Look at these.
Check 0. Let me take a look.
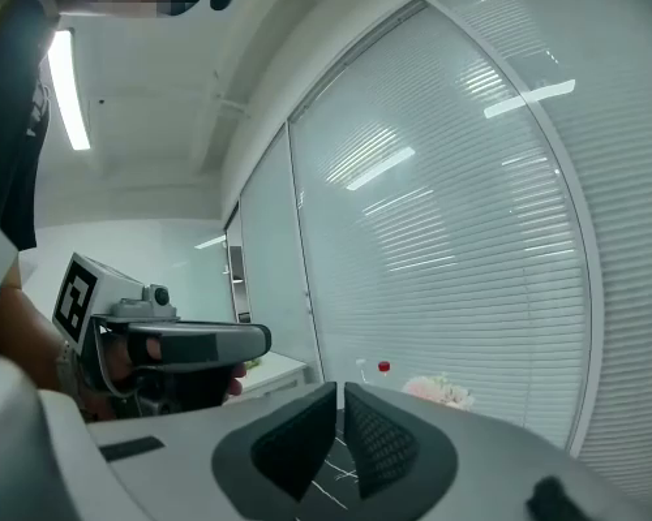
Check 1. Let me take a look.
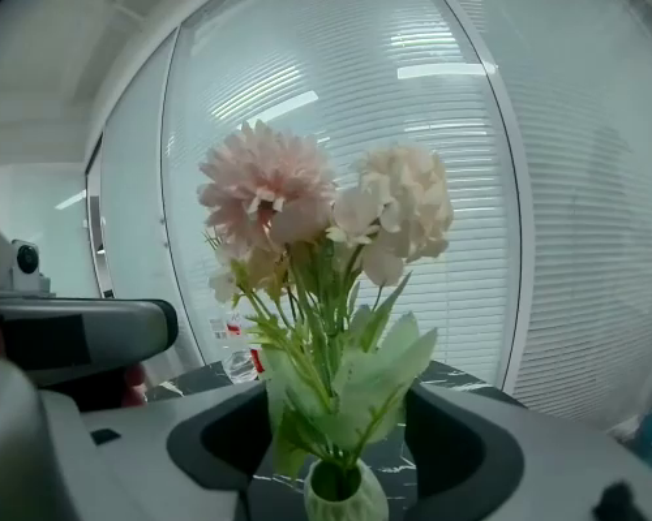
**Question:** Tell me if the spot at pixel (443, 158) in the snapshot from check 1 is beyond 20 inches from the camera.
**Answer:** No

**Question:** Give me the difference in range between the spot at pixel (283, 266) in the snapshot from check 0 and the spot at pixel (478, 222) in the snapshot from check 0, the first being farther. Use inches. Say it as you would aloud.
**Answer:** Thirty-two inches

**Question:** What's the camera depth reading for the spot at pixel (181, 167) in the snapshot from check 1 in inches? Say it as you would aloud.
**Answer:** Twenty-five inches

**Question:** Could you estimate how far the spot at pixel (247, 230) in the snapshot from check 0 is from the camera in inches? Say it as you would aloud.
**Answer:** Seventy-three inches

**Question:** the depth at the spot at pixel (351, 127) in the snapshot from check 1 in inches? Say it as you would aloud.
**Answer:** Seventeen inches

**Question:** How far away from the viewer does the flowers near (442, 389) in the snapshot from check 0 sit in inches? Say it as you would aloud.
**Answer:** Nine inches

